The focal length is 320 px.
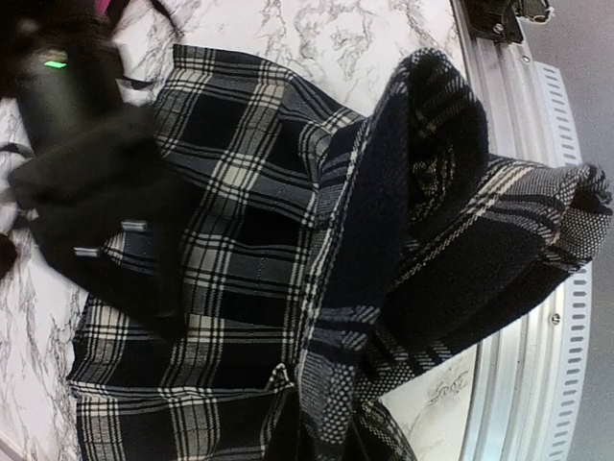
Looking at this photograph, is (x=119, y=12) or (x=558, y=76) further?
(x=119, y=12)

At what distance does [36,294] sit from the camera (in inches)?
10.90

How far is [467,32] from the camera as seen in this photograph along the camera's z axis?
0.281 metres

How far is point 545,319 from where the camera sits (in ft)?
0.755

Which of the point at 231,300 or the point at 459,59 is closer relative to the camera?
the point at 231,300

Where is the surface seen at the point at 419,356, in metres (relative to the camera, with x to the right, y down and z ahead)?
(0.042, 0.047, 0.116)

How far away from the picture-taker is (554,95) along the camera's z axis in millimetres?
262

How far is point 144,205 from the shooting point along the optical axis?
11.3 cm

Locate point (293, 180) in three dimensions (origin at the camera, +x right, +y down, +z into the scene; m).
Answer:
(-0.015, -0.044, 0.247)

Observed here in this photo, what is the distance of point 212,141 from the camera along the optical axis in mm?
243

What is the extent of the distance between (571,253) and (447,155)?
2.48 inches

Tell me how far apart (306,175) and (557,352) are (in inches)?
10.85

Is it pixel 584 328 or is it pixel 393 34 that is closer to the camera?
pixel 584 328

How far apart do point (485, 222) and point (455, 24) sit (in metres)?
0.300

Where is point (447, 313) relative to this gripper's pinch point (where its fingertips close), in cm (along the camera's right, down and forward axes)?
(4.9, -2.5, 1.9)

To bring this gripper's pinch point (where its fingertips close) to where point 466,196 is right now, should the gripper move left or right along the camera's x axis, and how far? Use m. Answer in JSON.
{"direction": "right", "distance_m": 0.060}

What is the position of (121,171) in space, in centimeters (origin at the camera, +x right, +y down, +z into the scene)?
(-7.5, -2.6, 11.0)

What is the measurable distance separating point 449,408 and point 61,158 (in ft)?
0.982

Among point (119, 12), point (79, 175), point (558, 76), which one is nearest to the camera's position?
point (79, 175)

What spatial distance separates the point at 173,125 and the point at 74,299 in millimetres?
209

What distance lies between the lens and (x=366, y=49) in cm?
28.4

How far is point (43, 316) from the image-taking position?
10.70 inches

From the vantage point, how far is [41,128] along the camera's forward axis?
0.096 m

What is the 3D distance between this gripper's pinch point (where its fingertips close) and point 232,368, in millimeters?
162

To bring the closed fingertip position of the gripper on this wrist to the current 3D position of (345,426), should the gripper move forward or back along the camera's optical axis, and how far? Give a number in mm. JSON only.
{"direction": "back", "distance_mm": 24}

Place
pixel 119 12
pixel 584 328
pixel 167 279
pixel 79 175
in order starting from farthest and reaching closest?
pixel 119 12 → pixel 584 328 → pixel 167 279 → pixel 79 175

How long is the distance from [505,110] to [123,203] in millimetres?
322
